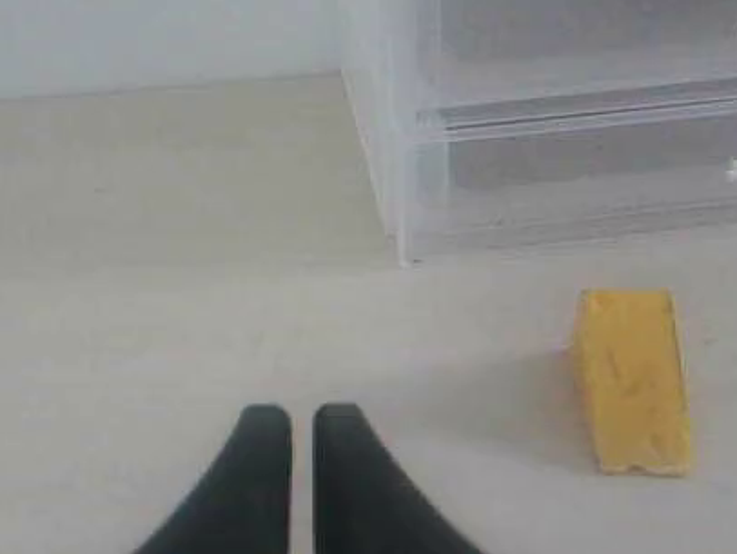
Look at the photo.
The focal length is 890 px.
- What's the camera depth reading for the yellow sponge located at <630, 380>?
- approx. 14.1 inches
- quick check: the spot at <146, 320> or the spot at <213, 113> closer to cam?
- the spot at <146, 320>
- Depth estimate for the spot at <227, 153>, please.
- approx. 23.2 inches
